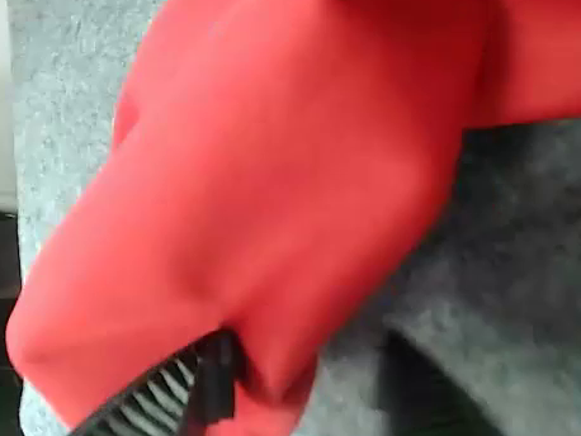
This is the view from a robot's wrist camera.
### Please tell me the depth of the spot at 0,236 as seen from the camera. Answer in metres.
Looks like 0.912 m.

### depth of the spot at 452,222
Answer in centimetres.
About 15.3 cm.

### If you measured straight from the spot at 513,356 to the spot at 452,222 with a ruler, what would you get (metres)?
Straight line: 0.037 m.

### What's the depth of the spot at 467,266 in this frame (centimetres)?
About 14.9 cm.

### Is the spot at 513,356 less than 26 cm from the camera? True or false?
true

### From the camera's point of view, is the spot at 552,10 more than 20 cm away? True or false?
false

